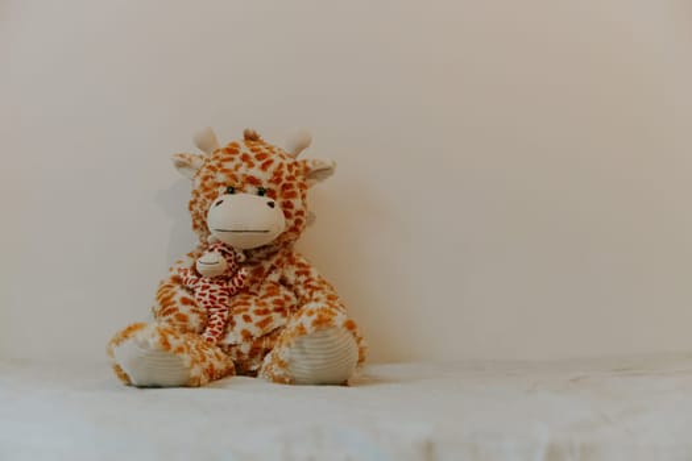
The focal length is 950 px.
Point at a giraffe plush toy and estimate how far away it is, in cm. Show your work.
Location: (272, 287)
Endpoints: (230, 374), (272, 145)
Span in the image = sqrt((272 - 230)**2 + (374 - 145)**2) = 233 px
Real span ~ 27.0 cm
Distance = focal length * real span / span in the image = 950 * 27.0 / 233 = 110.1 cm
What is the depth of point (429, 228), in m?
1.276
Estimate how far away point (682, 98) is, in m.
1.345
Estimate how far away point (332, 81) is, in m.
1.308
